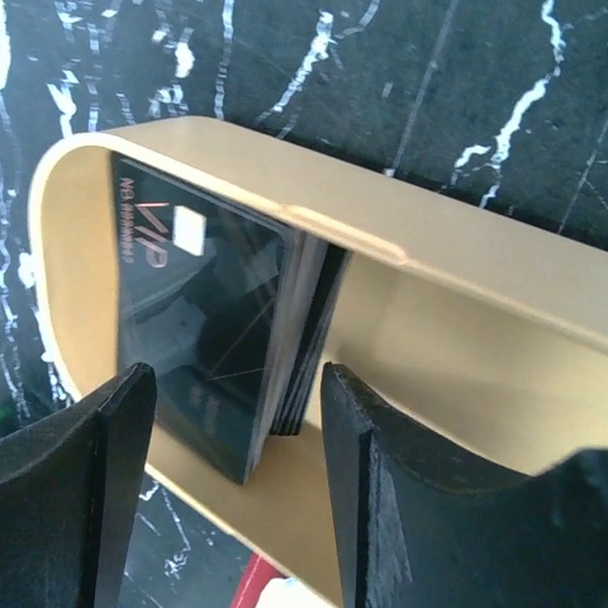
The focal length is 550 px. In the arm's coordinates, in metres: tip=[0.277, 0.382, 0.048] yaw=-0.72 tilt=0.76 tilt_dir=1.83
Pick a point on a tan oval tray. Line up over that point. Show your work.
Tan oval tray: pixel (547, 348)
Spot straight below the gripper: (234, 374)
Offset right in the picture ≈ 0.068 m
Offset up in the picture ≈ 0.020 m
Picture right, in the arm's axes = (cos(yaw), sin(yaw)) = (cos(-0.72), sin(-0.72)) = (0.752, -0.659)
Picture up, in the arm's axes = (-sin(yaw), cos(yaw)) = (0.659, 0.752)
Move = offset right · picture right + offset up · picture up = 0.068 · (0.752, -0.659) + 0.020 · (0.659, 0.752) = (0.064, -0.030) m
New position = tip + move = (0.277, 0.382) + (0.064, -0.030) = (0.341, 0.352) m
Length of the move = √(0.064² + (-0.030)²) = 0.071 m
Lined up before moving (within 0.02 m)? 0.071 ≥ 0.02, so no
